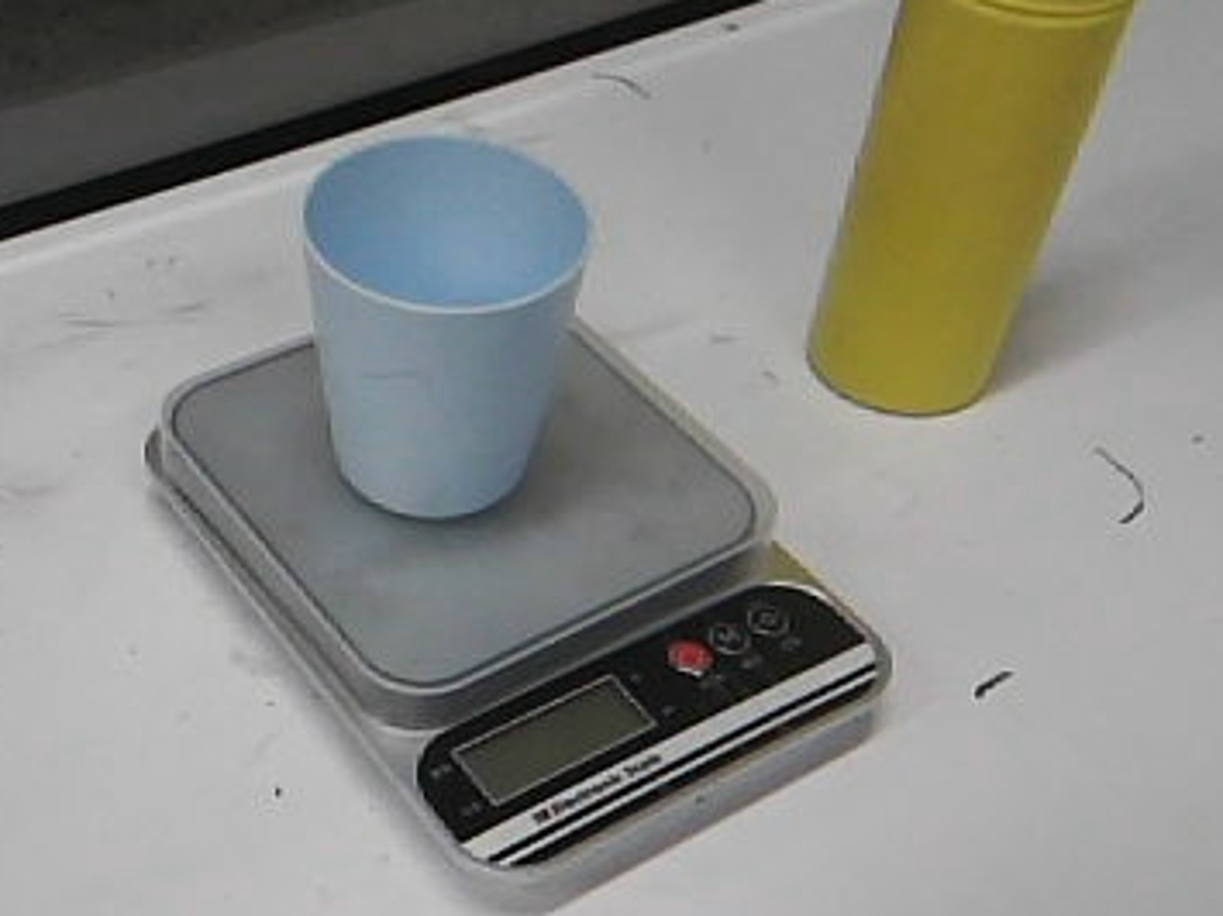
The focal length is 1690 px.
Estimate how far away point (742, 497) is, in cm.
49.2
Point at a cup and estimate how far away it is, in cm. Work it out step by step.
Pixel: (442, 239)
Edges: (447, 139), (447, 518)
Size in the image = 518 - 139 = 379 px
Physical size ≈ 10.0 cm
Depth = focal length · physical size / size in the image = 1690 · 10.0 / 379 = 44.6 cm
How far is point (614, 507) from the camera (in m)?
0.487
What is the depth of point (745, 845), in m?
0.456
